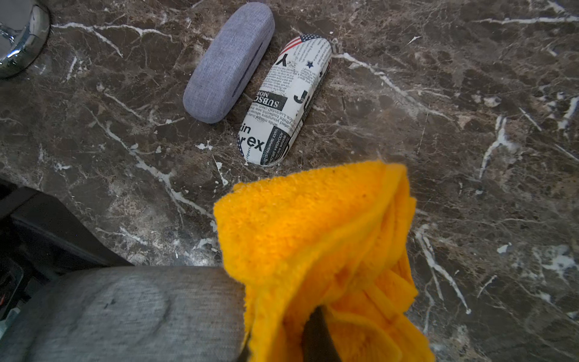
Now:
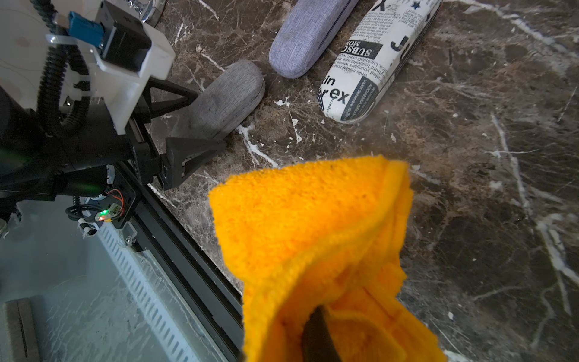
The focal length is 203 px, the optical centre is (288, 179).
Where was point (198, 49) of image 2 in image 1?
[100, 88]
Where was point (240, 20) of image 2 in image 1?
[149, 59]
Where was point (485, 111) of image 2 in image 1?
[372, 148]
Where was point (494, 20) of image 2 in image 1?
[369, 76]
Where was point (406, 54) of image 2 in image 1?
[308, 104]
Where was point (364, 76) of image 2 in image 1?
[275, 126]
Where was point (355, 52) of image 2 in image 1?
[265, 103]
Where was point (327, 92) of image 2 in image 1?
[245, 140]
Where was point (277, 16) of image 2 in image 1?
[190, 58]
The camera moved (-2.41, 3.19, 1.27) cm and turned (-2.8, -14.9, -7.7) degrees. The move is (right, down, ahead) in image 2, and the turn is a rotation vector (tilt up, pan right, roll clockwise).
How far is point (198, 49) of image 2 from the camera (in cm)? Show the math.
In image 1: (100, 88)
Lens distortion: small, but non-square pixels can throw off triangulation
Depth by eye: about 35.3 cm
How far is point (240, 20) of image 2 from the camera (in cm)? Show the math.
In image 1: (149, 59)
Lens distortion: small, but non-square pixels can throw off triangulation
Depth by eye: about 32.5 cm
